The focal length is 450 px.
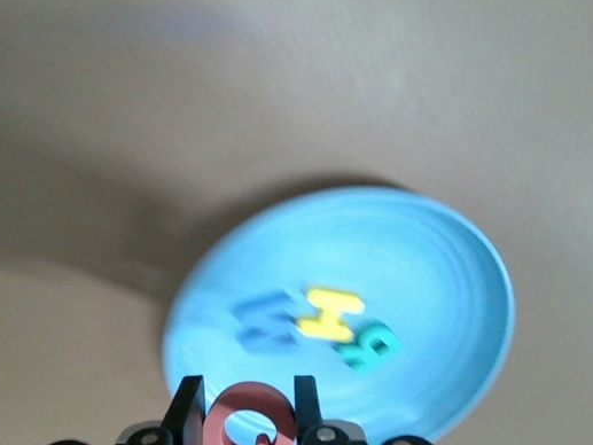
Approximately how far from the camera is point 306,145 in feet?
0.72

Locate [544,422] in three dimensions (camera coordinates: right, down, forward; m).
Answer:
(0.186, 0.151, 0.334)

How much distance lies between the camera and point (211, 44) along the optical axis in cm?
19.4

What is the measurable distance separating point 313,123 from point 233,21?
58 mm

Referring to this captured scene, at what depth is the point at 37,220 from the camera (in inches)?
8.31

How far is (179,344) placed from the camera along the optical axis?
0.762ft

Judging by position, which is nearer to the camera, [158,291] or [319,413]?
[319,413]

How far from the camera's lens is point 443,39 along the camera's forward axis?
0.21m

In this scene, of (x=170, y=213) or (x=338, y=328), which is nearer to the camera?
(x=170, y=213)

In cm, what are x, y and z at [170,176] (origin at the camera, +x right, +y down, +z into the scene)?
(-6.1, -2.2, 21.4)

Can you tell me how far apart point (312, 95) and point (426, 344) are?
0.549 ft

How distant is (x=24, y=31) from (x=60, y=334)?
0.504 feet

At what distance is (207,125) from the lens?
20.7 centimetres

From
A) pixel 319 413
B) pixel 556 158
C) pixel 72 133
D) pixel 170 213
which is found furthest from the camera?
pixel 556 158

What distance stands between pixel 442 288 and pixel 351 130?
4.28 inches

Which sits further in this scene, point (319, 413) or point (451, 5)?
point (451, 5)

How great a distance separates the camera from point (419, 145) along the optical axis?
0.23 m

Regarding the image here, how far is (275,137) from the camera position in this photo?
215 mm

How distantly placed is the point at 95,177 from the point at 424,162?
0.539 feet

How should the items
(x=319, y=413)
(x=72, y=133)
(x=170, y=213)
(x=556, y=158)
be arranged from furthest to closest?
1. (x=556, y=158)
2. (x=170, y=213)
3. (x=72, y=133)
4. (x=319, y=413)

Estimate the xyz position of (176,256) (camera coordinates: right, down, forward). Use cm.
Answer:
(-6.3, 1.8, 23.0)

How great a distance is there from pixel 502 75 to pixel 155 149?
0.566 feet

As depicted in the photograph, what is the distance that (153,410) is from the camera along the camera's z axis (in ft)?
0.88
